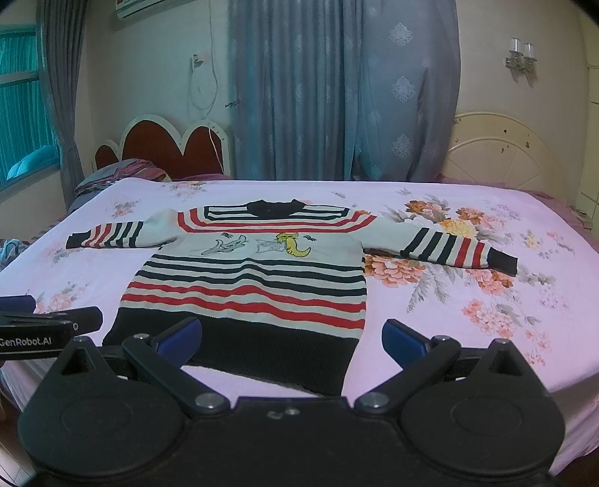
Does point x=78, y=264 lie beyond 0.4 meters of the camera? yep
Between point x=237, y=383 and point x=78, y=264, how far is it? 0.524 meters
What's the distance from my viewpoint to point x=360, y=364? 0.323 meters
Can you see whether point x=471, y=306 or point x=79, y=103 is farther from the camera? point x=79, y=103
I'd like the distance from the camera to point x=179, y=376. 0.064 meters
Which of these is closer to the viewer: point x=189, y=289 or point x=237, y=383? point x=237, y=383
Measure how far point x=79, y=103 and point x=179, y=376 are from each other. 2.964 meters
